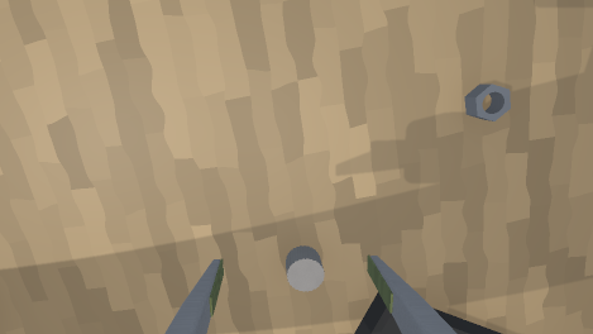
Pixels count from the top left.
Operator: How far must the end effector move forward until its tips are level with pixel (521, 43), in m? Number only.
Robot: 0.110
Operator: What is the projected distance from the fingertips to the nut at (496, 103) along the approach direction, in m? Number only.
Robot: 0.106
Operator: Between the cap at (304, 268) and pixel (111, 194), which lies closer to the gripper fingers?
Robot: cap at (304, 268)
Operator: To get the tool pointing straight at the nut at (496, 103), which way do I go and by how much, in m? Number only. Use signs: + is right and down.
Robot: 0.168, -0.075
